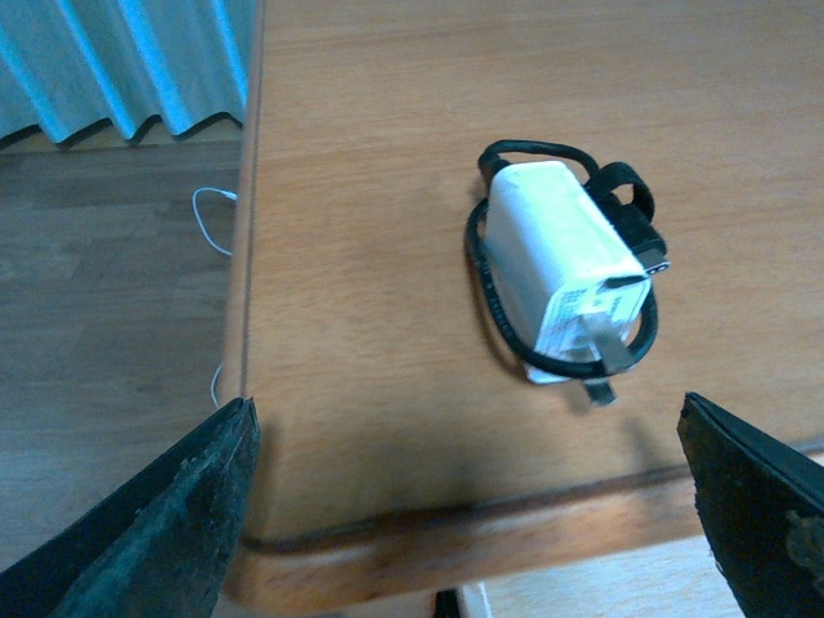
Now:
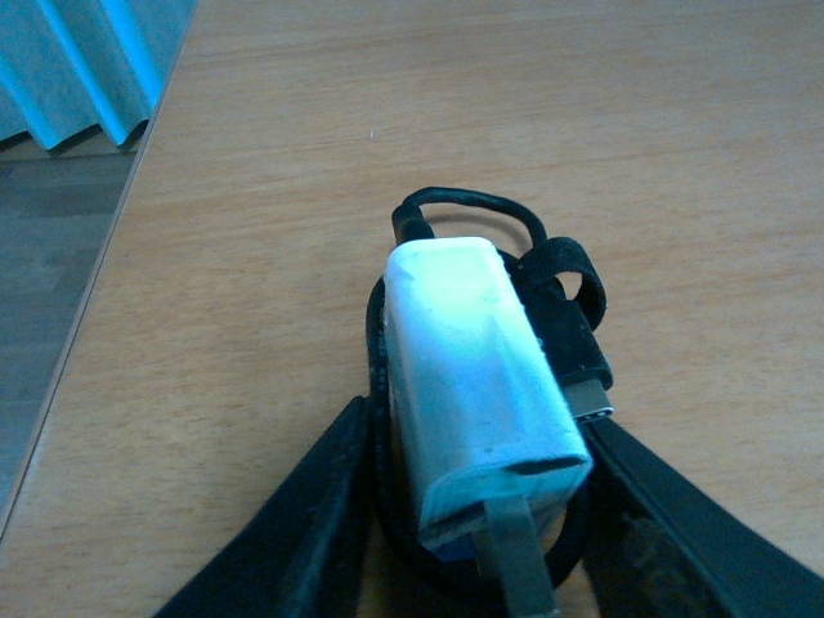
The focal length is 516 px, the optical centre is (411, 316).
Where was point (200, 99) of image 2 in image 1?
[295, 78]
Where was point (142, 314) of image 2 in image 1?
[299, 234]
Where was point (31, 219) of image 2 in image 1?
[44, 210]
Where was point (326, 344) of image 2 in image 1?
[450, 253]
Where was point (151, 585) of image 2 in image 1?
[362, 398]
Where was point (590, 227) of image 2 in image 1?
hidden
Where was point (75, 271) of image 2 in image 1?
[91, 260]
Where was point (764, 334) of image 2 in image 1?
[774, 245]
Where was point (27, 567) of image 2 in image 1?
[270, 389]
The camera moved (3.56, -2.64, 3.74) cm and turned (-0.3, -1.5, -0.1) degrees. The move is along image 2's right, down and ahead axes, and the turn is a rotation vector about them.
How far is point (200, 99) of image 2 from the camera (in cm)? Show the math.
Same point in image 1: (295, 78)
Lens distortion: small
Without the rotation = (295, 78) rotated by (0.3, 1.5, 0.1) degrees = (309, 76)
Disparity in x = 309 - 200 = 109 px
Pixels from centre = 309 - 411 = -102 px
Depth = (focal length * move right - pixels from centre * move ahead) / disparity = (516 * 3.56 - (-102) * 3.74) / 109 = (1836.96 - (-381.48)) / 109 = 2218.44 / 109 = 20.4 cm
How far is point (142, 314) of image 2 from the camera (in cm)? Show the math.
Same point in image 1: (299, 234)
Lens distortion: small
Without the rotation = (299, 234) rotated by (0.3, 1.5, 0.1) degrees = (313, 231)
Disparity in x = 313 - 142 = 171 px
Pixels from centre = 313 - 411 = -98 px
Depth = (focal length * move right - pixels from centre * move ahead) / disparity = (516 * 3.56 - (-98) * 3.74) / 171 = (1836.96 - (-366.52)) / 171 = 2203.48 / 171 = 12.9 cm
